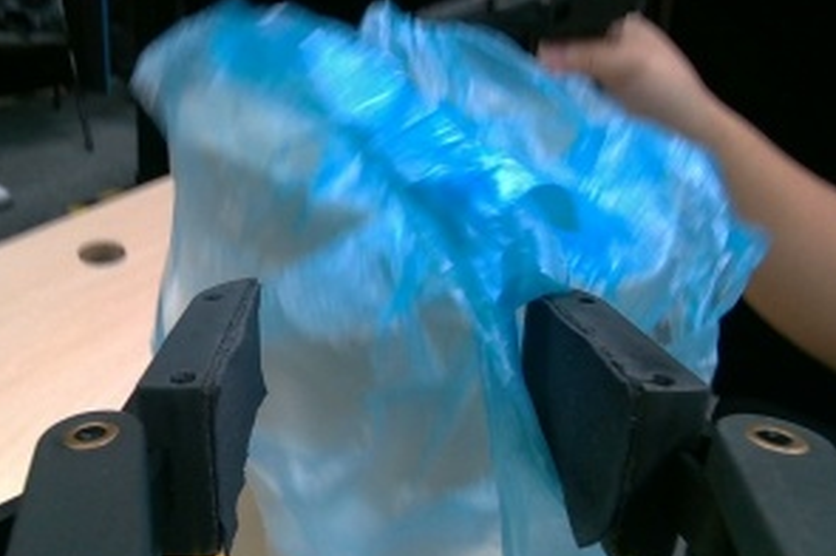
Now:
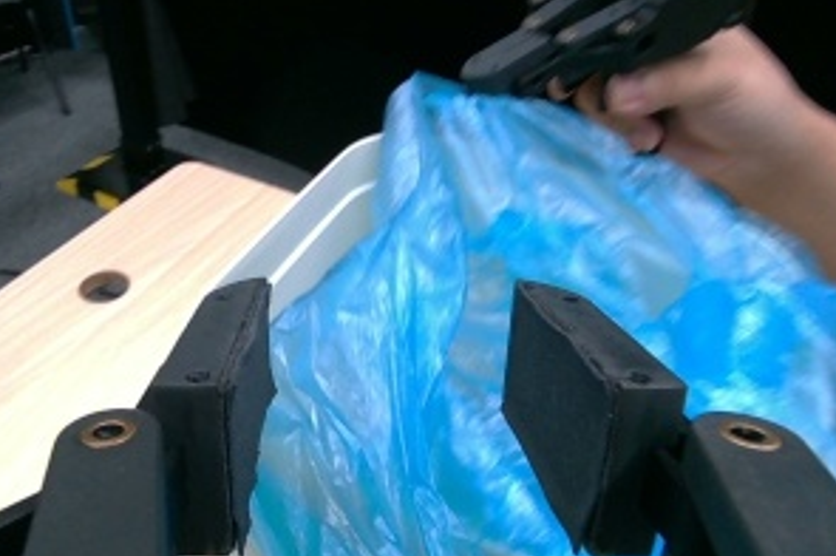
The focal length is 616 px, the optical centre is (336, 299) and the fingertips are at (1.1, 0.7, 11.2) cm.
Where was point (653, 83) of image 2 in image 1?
[573, 56]
